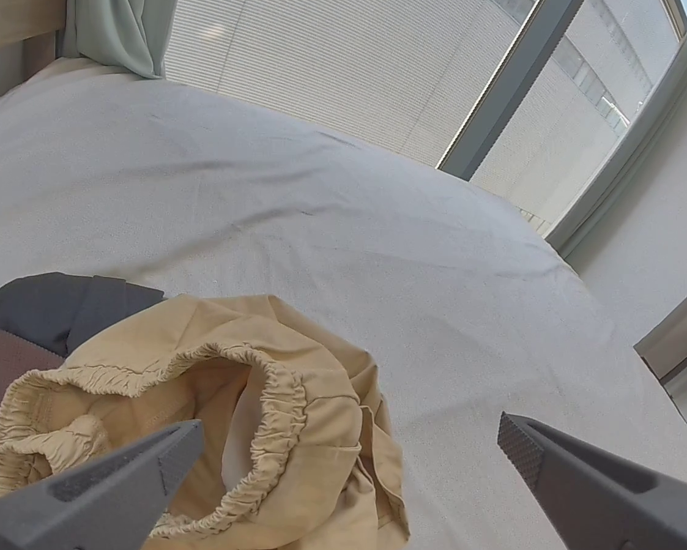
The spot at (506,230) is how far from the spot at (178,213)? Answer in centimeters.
Roughly 107.5 centimeters.
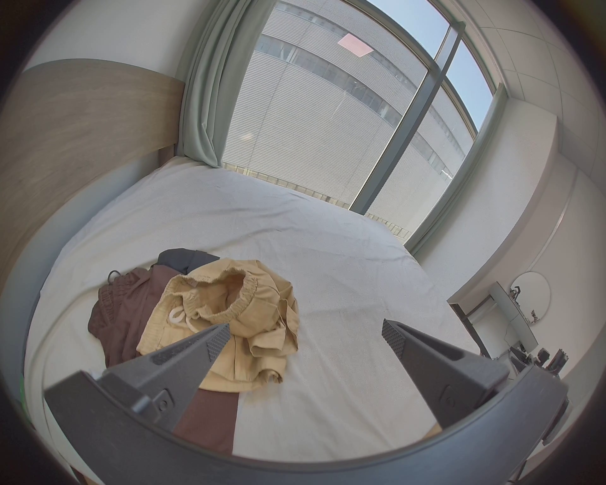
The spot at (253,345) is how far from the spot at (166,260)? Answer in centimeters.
Roughly 27.1 centimeters.
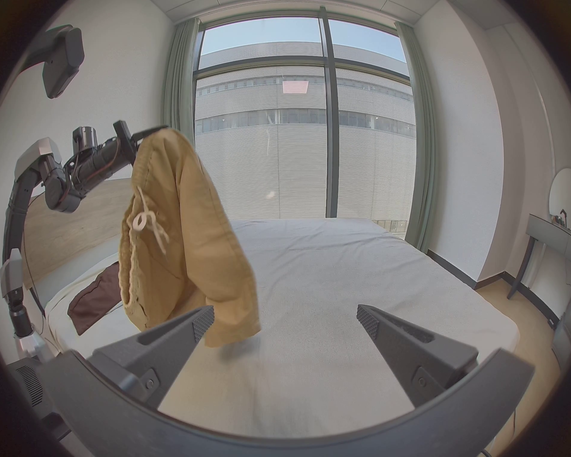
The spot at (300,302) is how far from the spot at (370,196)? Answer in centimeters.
Roughly 141.7 centimeters.
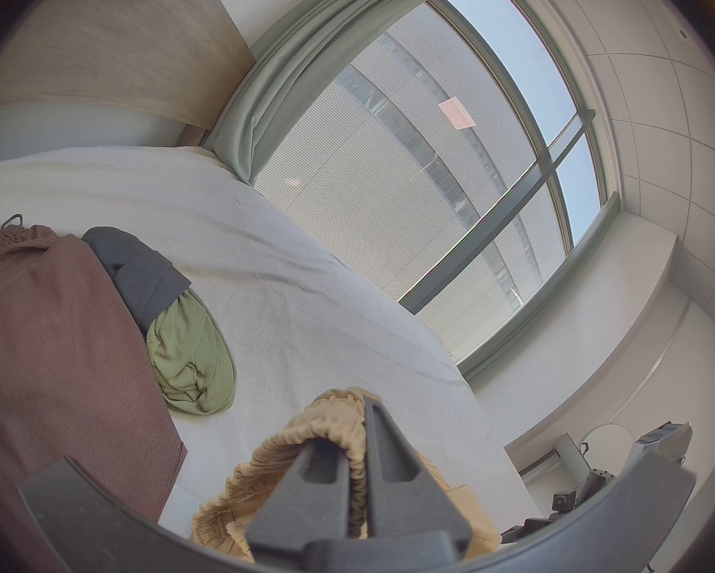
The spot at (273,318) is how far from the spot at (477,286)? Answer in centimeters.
Roughly 164.8 centimeters.
